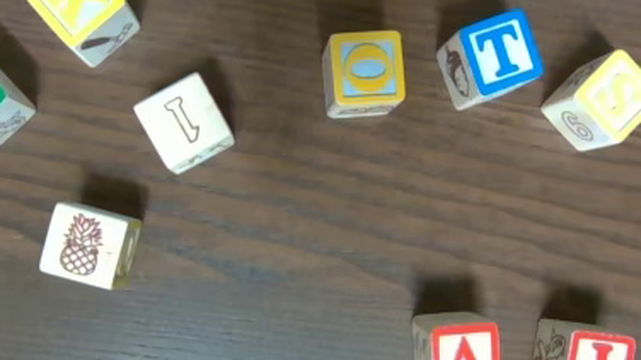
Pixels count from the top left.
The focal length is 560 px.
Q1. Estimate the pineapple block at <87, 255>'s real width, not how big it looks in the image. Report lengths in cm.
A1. The pineapple block at <87, 255>: about 3.5 cm.

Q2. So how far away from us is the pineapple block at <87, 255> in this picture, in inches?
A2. It's about 8.9 in away.

